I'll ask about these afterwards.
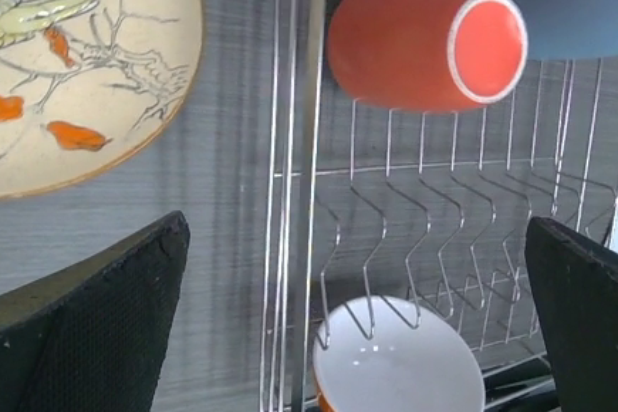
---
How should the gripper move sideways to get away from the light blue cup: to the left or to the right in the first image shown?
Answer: Left
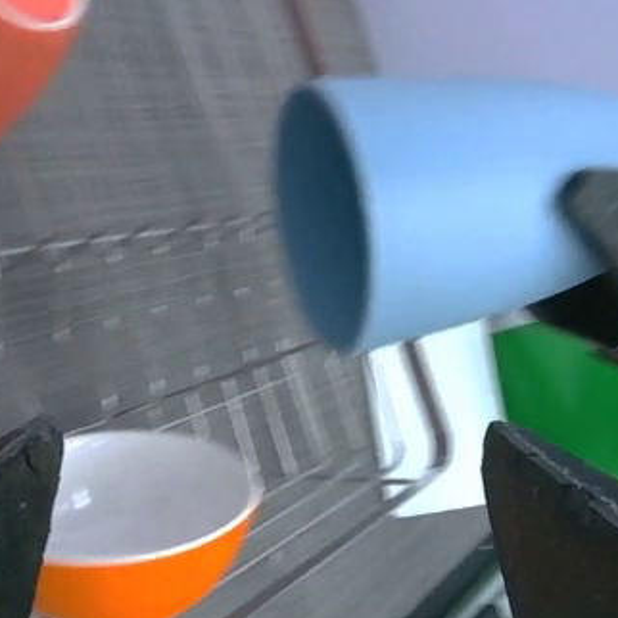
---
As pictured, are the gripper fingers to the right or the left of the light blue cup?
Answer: Left
